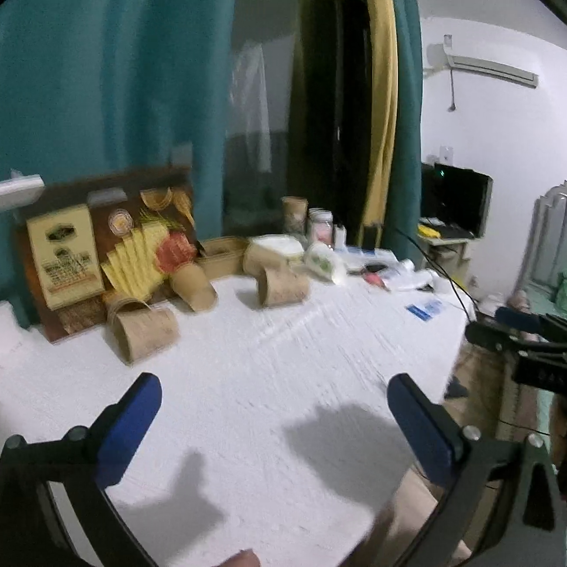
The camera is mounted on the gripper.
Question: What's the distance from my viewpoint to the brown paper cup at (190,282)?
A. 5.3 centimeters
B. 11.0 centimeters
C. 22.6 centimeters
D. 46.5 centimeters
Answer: D

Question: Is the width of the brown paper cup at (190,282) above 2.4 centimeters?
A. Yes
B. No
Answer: A

